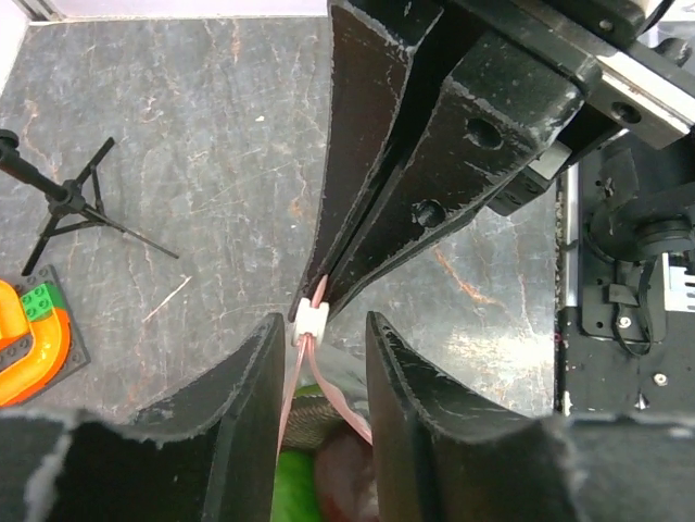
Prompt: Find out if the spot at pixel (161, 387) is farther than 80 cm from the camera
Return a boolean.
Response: false

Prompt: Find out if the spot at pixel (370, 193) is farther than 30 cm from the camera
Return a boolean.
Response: false

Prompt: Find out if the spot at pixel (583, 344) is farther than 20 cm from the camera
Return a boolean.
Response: true

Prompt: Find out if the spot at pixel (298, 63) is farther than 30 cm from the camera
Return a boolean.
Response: true

